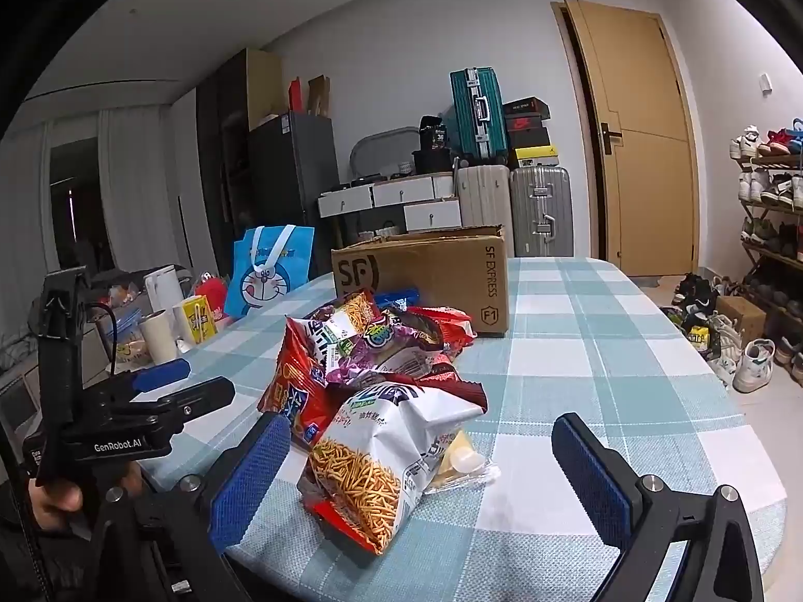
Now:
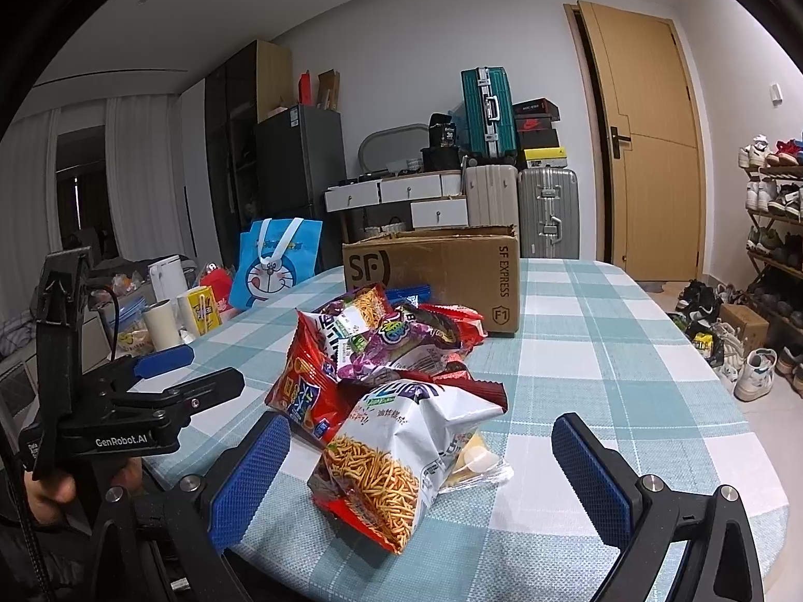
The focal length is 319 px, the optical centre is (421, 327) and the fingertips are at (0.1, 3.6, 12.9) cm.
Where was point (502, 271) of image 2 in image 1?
[489, 271]
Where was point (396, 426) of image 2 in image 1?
[376, 428]
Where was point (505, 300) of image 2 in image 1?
[493, 300]
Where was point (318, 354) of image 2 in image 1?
[306, 360]
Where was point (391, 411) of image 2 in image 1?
[371, 413]
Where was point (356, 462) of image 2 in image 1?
[339, 464]
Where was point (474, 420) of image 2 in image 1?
[454, 421]
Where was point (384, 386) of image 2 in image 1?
[367, 389]
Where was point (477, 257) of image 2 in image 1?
[464, 258]
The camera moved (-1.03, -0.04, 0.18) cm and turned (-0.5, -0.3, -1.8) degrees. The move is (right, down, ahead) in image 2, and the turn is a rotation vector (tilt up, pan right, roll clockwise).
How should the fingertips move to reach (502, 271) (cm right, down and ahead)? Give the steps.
In image 1: (489, 271)
Lens distortion: small
Corrected for the turn = (489, 271) rotated by (0.5, 0.3, 1.8) degrees = (493, 270)
Disparity in x = 493 - 502 = -9 px, too small to triangulate
Depth by eye ~ 34.8 cm
Right of the camera ~ 9.1 cm
Down from the camera ~ -6.3 cm
Offset = (right, down, depth) - fingertips = (9.1, -6.3, 34.8) - (0.1, 3.6, 12.9) = (9.0, -9.9, 21.9) cm
Between the fingers? no
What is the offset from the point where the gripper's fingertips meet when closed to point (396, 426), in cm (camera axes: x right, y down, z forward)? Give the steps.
In image 1: (376, 428)
Lens distortion: too large to triangulate
Depth by eye ~ 14.0 cm
Right of the camera ~ -1.1 cm
Down from the camera ~ 4.5 cm
Offset = (right, down, depth) - fingertips = (-1.1, 4.5, 14.0) - (0.1, 3.6, 12.9) = (-1.2, 0.9, 1.1) cm
Between the fingers? maybe
